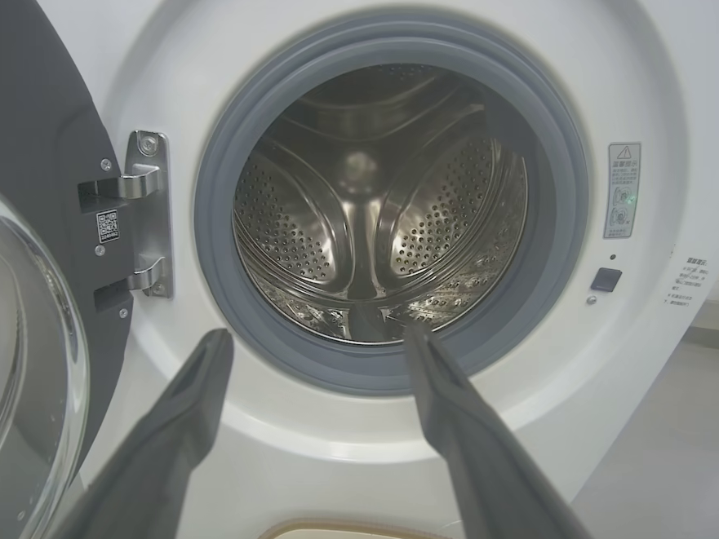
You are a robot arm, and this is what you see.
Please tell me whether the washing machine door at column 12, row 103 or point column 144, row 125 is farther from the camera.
Point column 144, row 125.
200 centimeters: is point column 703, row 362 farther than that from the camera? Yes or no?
No.
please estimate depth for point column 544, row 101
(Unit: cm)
29.4 centimeters.
